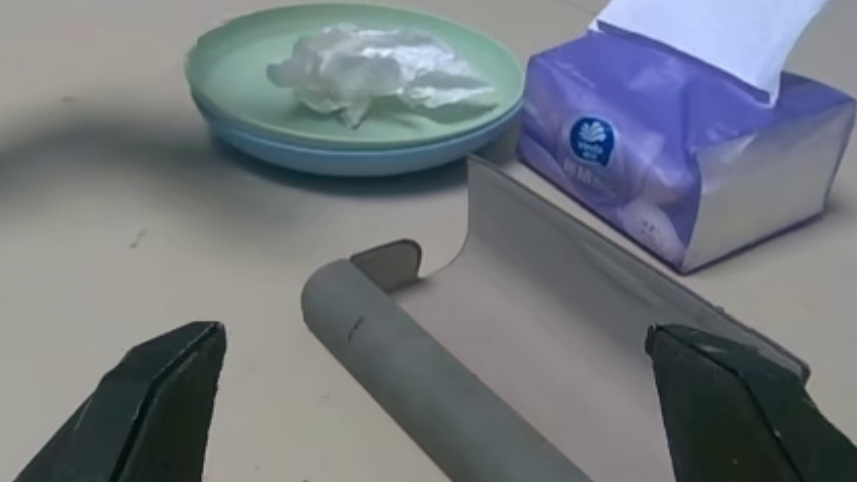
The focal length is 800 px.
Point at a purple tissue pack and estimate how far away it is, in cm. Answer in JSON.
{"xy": [701, 163], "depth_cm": 32.1}
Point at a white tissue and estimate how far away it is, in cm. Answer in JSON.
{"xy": [741, 29], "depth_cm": 34.6}
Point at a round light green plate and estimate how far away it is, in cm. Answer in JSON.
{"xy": [231, 55], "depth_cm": 47.4}
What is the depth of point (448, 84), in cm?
43.5
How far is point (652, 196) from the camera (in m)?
0.338
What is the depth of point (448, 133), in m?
0.380
